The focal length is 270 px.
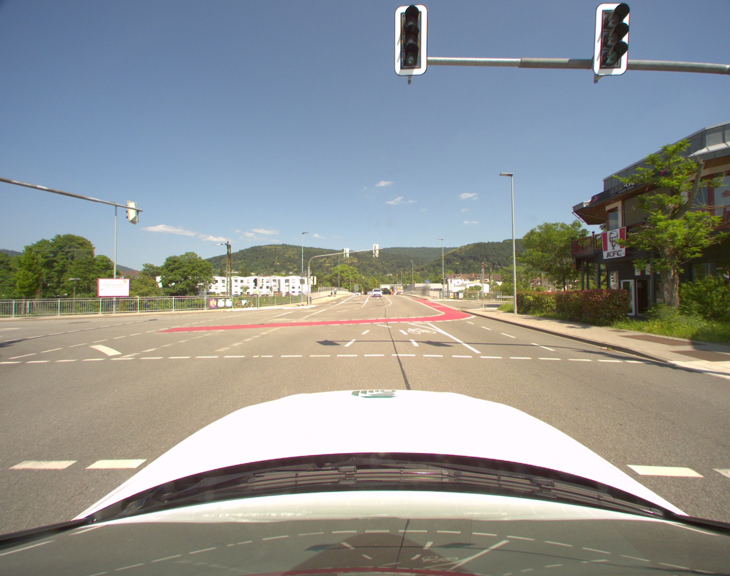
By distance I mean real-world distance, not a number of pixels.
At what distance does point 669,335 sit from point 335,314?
14921mm

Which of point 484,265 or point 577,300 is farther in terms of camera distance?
point 484,265

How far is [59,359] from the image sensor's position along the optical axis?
6.79 metres

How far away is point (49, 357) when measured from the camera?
7.09 m

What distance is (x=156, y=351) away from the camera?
7.26 m

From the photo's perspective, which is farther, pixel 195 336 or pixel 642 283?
pixel 642 283

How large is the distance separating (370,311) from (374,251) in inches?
394

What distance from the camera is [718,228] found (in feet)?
36.7

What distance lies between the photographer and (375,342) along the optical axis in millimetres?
7950

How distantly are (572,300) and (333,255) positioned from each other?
21248 millimetres

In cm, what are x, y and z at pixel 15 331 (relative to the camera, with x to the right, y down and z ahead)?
(-1664, 207, 1281)

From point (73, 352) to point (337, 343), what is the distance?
7434 mm

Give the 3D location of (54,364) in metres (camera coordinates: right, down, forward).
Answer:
(-7.29, 1.79, 6.30)

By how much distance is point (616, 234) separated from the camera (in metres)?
15.0

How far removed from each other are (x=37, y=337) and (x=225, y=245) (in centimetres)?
2544

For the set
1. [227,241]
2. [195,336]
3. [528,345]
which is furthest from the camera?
[227,241]

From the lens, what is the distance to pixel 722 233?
11.3m

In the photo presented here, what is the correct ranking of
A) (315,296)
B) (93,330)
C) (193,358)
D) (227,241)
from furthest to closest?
(315,296) > (227,241) > (93,330) > (193,358)

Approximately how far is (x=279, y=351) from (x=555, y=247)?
2500 centimetres

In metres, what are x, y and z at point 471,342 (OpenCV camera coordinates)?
(3.01, 1.65, 8.12)

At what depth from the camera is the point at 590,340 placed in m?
8.56

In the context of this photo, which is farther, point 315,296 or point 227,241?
point 315,296

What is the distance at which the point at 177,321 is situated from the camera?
15.5m
